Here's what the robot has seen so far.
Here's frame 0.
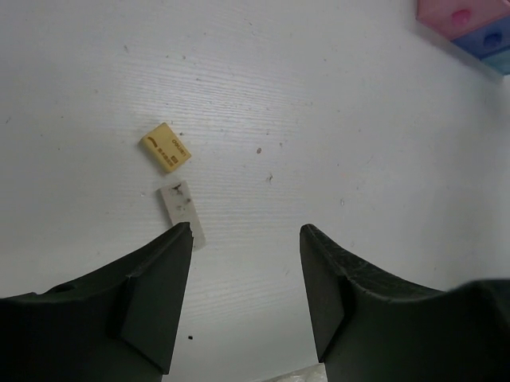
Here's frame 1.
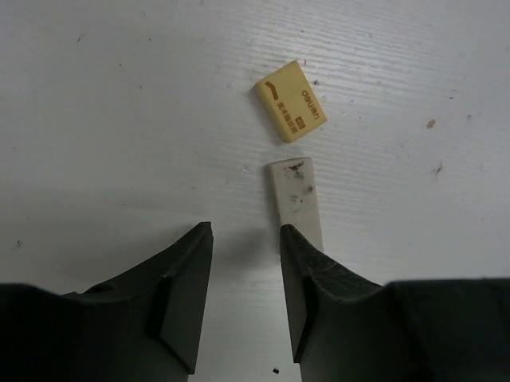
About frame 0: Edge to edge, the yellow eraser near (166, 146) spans 0.022 m.
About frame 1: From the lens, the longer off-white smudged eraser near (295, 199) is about 0.153 m away.
